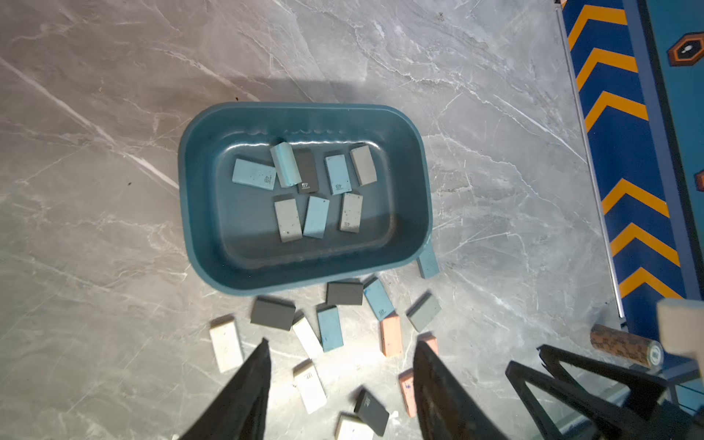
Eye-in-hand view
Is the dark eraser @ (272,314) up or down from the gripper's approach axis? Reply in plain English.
In gripper coordinates, pointing straight at the dark eraser @ (272,314) requires the gripper to move down.
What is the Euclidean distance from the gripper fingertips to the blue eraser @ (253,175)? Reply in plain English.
226 millimeters from the fingertips.
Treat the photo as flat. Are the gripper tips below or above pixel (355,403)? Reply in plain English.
The gripper tips appear above pixel (355,403) in the photo.
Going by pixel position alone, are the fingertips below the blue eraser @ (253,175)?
Yes.
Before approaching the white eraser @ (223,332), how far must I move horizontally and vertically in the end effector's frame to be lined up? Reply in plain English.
Move 127 millimeters to the left and 131 millimeters down.
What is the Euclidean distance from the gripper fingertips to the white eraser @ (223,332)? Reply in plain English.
217 millimeters from the fingertips.
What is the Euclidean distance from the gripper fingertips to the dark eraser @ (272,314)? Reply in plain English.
203 millimeters from the fingertips.
